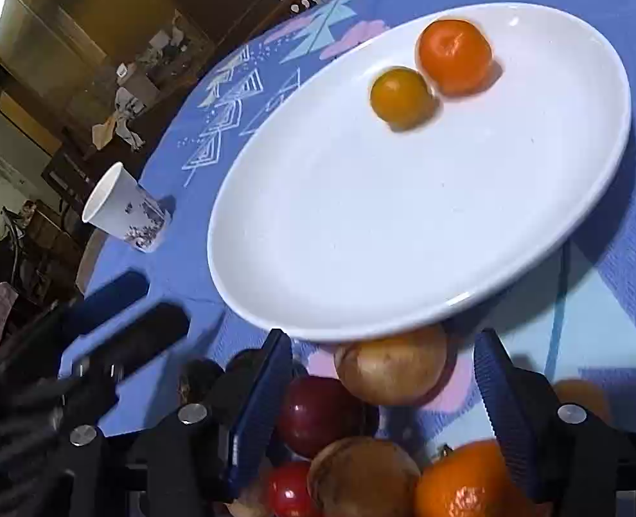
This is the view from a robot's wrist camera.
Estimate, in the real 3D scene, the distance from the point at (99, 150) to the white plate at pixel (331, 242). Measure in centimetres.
Approximately 167.0 cm.
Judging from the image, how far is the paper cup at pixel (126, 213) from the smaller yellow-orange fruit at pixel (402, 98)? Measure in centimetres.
Approximately 29.3 cm.
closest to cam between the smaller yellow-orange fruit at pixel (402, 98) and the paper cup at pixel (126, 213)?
The smaller yellow-orange fruit.
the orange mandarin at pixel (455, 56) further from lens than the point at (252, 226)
No.
